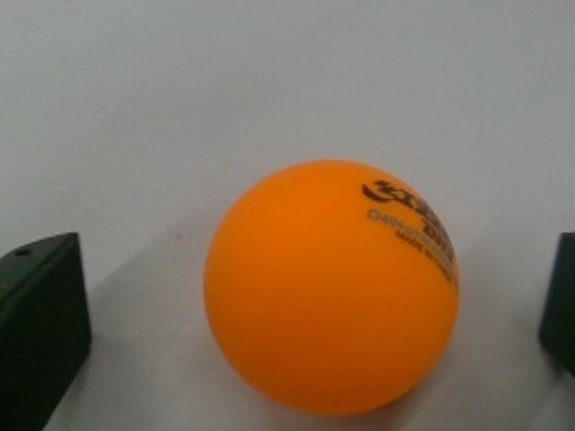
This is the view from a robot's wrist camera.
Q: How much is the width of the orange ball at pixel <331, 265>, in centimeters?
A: Looks like 3.7 centimeters.
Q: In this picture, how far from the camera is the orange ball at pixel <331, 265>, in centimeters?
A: Maybe 6.6 centimeters.
